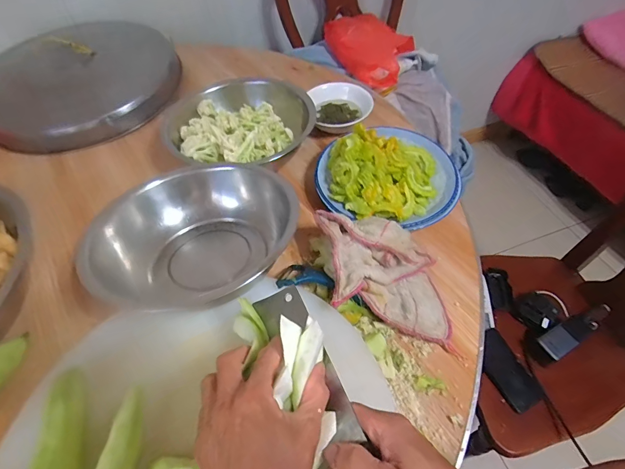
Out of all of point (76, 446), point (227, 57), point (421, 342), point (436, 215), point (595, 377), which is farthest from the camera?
point (227, 57)

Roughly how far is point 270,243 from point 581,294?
0.752m

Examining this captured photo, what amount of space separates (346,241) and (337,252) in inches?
1.20

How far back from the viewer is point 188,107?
2.433 ft

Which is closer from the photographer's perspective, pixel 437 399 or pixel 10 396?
pixel 437 399

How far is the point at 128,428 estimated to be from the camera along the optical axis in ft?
1.224

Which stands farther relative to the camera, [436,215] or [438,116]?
[438,116]

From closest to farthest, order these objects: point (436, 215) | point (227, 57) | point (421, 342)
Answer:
point (421, 342)
point (436, 215)
point (227, 57)

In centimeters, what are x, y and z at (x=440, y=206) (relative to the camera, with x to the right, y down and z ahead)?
(20.8, -4.5, 55.4)

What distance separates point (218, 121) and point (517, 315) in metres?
0.751

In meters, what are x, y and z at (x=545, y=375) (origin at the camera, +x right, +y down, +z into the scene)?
(0.471, 0.283, 0.681)

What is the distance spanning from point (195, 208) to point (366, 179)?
262 millimetres

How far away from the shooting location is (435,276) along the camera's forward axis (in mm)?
509

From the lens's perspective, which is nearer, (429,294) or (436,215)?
(429,294)

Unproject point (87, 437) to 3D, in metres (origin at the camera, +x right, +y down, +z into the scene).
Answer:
(-0.229, 0.208, 0.379)

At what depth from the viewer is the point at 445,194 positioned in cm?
57.0

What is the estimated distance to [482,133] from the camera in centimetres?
161.7

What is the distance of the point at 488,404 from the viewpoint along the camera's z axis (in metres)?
0.659

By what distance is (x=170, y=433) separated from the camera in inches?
15.29

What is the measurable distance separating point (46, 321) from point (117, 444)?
0.249 m

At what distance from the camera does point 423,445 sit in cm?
27.2

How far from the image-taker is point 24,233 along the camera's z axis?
0.515 metres

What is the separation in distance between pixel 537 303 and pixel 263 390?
0.705 meters
